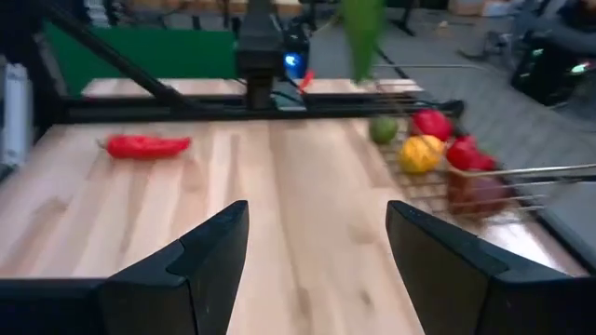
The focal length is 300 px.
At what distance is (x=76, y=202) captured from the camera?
39.4cm

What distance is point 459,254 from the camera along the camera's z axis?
0.07 metres

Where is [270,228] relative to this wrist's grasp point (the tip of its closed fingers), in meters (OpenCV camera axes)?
(-0.044, 0.061, 0.275)

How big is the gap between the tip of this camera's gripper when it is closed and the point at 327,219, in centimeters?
30.0

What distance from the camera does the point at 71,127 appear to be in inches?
20.50

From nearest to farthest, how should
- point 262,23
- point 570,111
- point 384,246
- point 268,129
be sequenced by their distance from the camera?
point 384,246
point 262,23
point 268,129
point 570,111

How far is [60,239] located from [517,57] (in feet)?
13.07

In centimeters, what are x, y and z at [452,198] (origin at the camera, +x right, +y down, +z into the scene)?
(21.0, 4.5, 40.9)

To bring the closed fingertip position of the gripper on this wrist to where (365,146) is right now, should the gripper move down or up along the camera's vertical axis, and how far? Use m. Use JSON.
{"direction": "up", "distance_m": 0.052}

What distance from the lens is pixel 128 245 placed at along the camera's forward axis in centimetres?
35.0

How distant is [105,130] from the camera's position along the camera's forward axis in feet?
1.72

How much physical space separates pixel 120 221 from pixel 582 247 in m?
0.57

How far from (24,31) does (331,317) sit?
57.0 centimetres

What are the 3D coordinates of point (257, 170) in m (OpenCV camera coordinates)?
(-0.061, 0.008, 0.469)

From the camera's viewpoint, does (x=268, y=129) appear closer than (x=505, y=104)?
Yes

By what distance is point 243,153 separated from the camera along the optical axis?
1.643ft

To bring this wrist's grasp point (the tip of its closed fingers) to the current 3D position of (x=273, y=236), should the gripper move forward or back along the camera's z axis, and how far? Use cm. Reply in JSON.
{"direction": "forward", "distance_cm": 26.5}

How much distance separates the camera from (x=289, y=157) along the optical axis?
50.0 cm

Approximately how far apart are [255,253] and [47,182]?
314 millimetres

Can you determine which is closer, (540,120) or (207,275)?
(207,275)

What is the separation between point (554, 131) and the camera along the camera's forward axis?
2.28m

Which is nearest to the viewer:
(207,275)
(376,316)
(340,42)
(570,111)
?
(207,275)

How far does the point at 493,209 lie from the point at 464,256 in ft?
1.33

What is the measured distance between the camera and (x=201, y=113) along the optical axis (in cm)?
55.9

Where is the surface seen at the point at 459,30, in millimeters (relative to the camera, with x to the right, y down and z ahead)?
(2279, -1893, 4217)

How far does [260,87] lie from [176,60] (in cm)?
96.0
